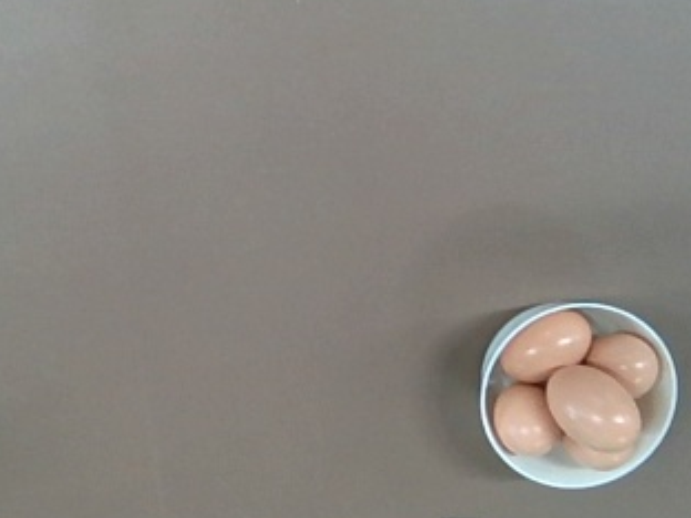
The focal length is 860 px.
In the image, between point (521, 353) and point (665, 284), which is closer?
point (521, 353)

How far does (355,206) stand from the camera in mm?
545

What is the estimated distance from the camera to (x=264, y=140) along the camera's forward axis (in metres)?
0.531

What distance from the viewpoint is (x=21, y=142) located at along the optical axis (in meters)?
0.518

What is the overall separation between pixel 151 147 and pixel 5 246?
0.379 ft

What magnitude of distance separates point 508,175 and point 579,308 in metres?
0.092

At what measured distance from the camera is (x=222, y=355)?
559 mm

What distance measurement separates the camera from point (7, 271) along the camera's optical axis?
0.535m

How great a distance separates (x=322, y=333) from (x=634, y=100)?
24.2cm

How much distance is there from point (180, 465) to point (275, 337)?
0.363 feet

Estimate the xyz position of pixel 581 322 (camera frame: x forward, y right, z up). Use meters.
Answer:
(0.544, 0.142, -0.038)

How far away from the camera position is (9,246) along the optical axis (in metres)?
0.531

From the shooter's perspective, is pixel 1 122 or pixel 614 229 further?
pixel 614 229

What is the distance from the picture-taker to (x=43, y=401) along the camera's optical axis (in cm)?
55.6

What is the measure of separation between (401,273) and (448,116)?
0.103 metres

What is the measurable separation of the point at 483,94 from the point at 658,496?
0.298m

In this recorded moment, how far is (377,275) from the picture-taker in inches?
21.91

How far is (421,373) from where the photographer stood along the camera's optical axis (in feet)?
1.881

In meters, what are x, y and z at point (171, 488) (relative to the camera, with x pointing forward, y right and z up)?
(0.576, -0.118, -0.155)

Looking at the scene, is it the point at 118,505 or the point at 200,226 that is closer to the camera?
the point at 200,226

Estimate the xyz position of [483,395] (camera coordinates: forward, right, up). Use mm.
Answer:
(540, 83, -83)
